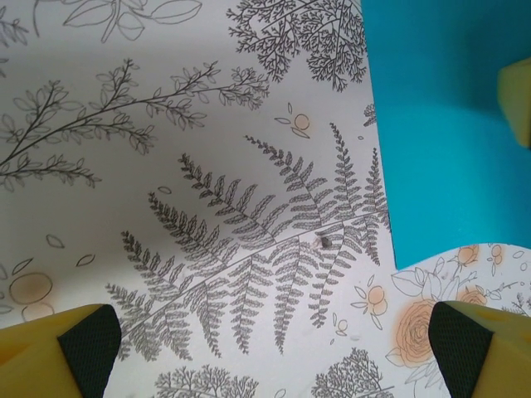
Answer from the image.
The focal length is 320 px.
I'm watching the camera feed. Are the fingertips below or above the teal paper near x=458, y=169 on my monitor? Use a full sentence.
In the shot, the fingertips are below the teal paper near x=458, y=169.
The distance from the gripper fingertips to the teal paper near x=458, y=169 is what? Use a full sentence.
Measured at the fingertips, my distance to the teal paper near x=458, y=169 is 0.155 meters.
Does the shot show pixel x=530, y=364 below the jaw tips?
Yes.
